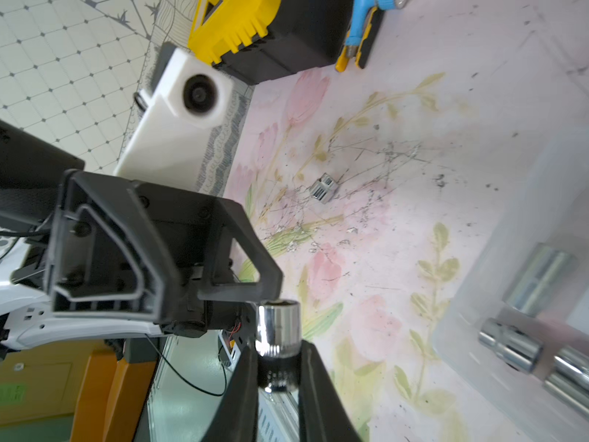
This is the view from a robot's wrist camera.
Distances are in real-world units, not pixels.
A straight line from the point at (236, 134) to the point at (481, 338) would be 667 millimeters long.
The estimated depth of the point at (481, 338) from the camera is 196 millimeters.
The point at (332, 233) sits 353 millimeters from the camera.
